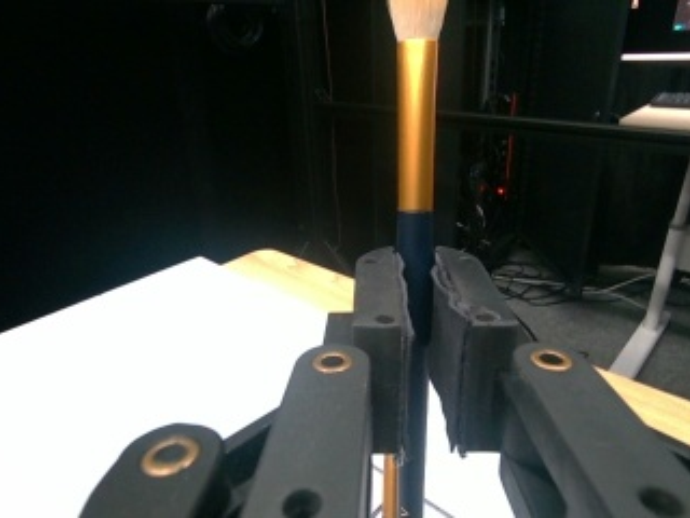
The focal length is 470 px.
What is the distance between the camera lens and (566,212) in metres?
1.644

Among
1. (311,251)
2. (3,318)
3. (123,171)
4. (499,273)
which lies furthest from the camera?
(499,273)

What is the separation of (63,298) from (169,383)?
91.2 cm

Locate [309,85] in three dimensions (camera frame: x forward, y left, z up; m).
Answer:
(1.372, 0.101, 0.505)

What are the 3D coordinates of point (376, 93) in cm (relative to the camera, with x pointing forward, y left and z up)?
(142.1, -9.8, 50.2)

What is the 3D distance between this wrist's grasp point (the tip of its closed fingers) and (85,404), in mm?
351

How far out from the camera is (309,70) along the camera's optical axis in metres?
1.357

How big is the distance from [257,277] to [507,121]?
0.711 metres

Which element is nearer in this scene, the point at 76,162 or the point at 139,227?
the point at 76,162

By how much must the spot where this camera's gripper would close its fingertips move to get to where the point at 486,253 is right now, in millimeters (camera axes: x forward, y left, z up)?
(1823, -579, 29)

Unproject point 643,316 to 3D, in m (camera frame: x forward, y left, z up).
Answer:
(1.618, -1.079, -0.207)

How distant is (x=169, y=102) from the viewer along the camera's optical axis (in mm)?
1205

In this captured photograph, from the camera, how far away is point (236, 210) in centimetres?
142.7

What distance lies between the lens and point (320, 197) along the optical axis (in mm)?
1524

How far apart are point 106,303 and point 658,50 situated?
1.481 m

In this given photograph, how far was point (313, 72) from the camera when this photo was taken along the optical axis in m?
1.368

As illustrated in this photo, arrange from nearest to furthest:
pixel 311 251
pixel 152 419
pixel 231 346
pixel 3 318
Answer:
pixel 152 419 → pixel 231 346 → pixel 3 318 → pixel 311 251

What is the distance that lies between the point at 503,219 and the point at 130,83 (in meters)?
1.507

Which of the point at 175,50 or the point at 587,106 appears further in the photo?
the point at 587,106

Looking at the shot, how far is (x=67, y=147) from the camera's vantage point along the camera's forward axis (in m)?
1.062

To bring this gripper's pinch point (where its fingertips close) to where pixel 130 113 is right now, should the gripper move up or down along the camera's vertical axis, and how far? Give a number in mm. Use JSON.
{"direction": "up", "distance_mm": 352}

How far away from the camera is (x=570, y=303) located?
5.681ft

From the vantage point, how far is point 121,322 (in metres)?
0.473

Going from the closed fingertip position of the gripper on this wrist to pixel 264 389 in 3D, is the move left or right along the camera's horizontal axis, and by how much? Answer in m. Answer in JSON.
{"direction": "left", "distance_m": 0.079}

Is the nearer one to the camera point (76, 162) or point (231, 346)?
point (231, 346)

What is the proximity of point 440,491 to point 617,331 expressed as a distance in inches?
61.19

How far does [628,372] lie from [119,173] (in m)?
1.486
